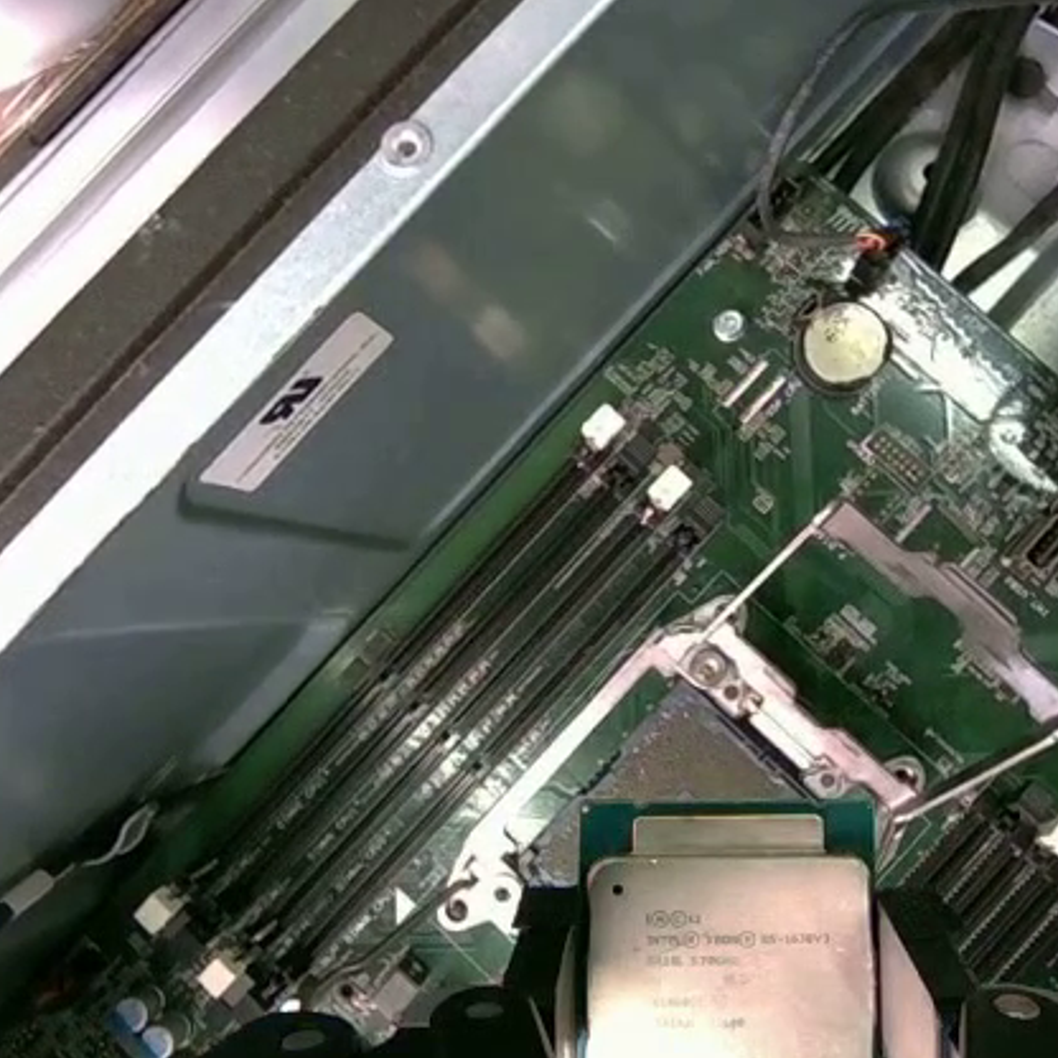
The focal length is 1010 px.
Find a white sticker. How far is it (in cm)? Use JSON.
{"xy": [357, 344], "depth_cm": 13.5}
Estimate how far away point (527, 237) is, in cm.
15.2
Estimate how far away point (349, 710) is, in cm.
24.0
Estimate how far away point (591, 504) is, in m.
0.240
